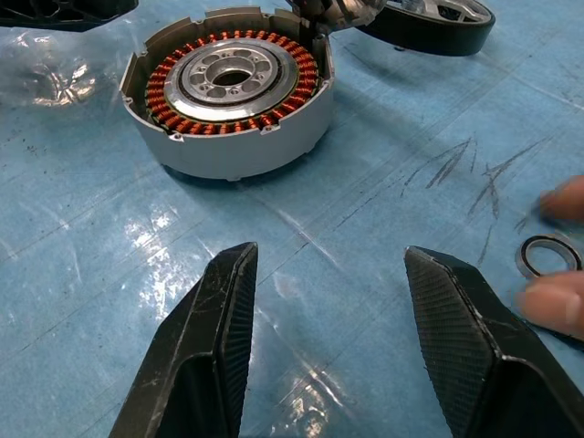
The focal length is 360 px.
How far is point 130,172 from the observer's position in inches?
6.71

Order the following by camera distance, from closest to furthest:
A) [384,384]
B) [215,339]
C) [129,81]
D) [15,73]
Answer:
[215,339] → [384,384] → [129,81] → [15,73]

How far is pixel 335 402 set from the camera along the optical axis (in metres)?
0.110

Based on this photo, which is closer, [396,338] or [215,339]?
[215,339]

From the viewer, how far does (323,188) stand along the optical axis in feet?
0.511

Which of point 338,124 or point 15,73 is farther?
point 15,73

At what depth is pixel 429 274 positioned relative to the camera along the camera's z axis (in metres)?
0.089

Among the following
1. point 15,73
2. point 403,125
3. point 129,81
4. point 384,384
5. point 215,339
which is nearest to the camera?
point 215,339

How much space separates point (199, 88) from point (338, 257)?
3.70 inches

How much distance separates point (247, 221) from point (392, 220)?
0.059m

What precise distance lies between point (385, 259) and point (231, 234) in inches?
2.43

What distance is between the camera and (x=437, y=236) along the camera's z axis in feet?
0.454

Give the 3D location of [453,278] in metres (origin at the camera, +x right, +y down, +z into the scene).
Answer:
(0.034, 0.012, 0.076)

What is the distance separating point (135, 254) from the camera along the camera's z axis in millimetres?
145

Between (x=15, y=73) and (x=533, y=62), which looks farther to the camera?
(x=15, y=73)

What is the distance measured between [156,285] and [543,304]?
0.431ft

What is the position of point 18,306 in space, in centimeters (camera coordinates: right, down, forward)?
(-10.4, 3.2, 13.6)

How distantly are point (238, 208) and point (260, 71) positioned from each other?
0.062 m

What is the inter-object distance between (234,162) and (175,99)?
0.041 m

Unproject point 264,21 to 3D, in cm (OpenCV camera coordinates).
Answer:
(-1.3, -10.1, 17.9)

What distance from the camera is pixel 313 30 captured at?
16.6 cm

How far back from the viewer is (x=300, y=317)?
125 millimetres

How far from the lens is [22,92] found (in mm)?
214
